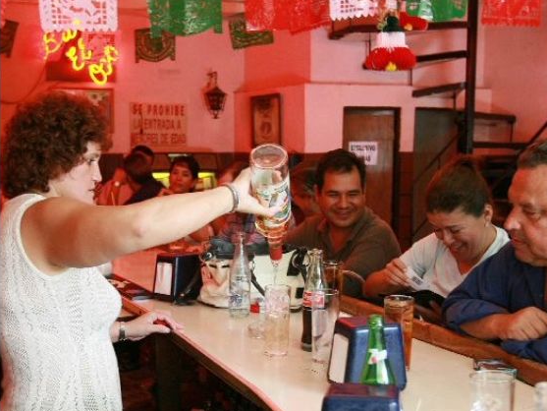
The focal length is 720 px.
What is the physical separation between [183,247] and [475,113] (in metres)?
5.12

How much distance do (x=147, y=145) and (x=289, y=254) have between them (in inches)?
227

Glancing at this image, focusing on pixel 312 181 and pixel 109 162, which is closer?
pixel 312 181

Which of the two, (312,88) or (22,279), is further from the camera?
(312,88)

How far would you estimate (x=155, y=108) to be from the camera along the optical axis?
839 cm

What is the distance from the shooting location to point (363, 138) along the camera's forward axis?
773 cm

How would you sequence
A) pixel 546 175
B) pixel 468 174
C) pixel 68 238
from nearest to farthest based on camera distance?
pixel 68 238
pixel 546 175
pixel 468 174

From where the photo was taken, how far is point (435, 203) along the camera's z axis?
2.69 metres

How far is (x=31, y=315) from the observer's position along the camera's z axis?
1825 mm

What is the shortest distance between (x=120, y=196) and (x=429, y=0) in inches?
147

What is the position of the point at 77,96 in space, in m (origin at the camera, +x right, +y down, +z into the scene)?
(-0.53, -0.29, 1.96)

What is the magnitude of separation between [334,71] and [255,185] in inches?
240

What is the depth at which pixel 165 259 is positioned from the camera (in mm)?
3045

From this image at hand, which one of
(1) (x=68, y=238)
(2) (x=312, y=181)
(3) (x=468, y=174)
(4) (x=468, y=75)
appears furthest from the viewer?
(4) (x=468, y=75)

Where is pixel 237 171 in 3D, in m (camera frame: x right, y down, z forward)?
(-0.23, -0.22, 4.64)

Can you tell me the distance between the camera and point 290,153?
6.71 metres

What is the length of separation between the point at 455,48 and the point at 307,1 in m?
4.05

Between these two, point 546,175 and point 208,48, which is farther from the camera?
point 208,48

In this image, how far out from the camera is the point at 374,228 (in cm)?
327

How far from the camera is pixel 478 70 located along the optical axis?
837cm

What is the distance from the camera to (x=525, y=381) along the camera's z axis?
192 centimetres

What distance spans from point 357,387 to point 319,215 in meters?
2.19

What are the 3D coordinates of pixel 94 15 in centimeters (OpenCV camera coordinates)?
(-101, -107, 412)
